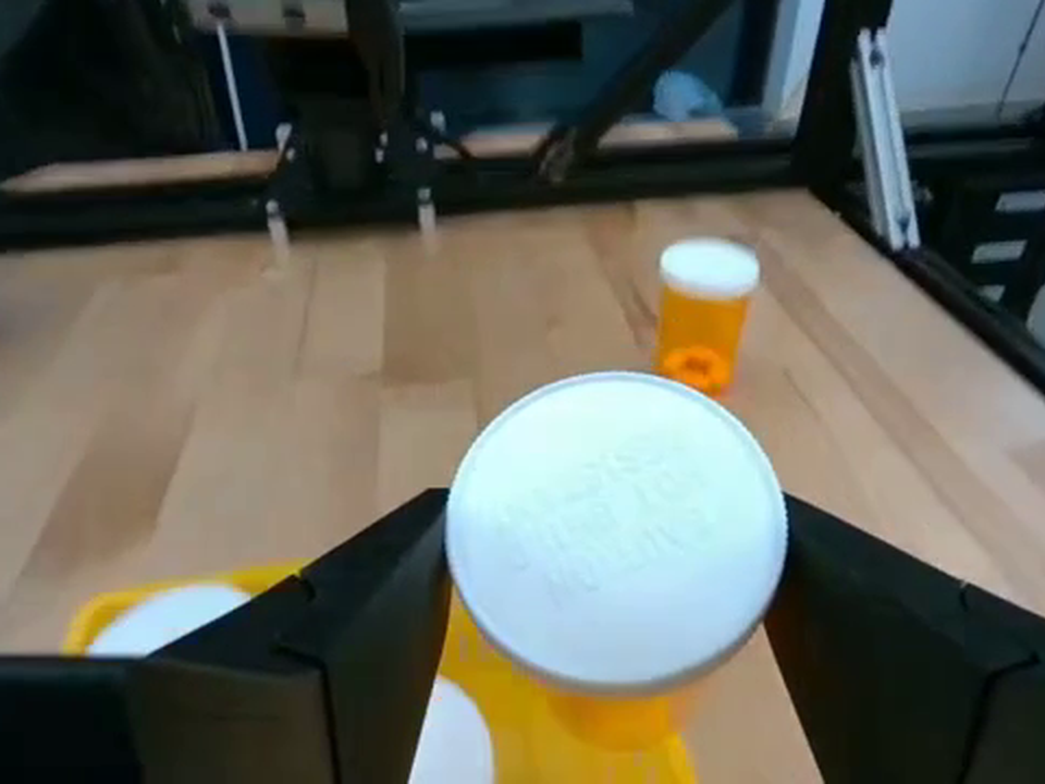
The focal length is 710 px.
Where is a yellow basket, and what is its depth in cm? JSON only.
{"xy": [514, 697], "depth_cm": 22.8}
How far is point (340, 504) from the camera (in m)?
0.304
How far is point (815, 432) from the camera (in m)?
0.332
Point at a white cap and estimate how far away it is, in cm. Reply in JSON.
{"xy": [615, 530], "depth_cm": 9.1}
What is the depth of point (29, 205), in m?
0.514
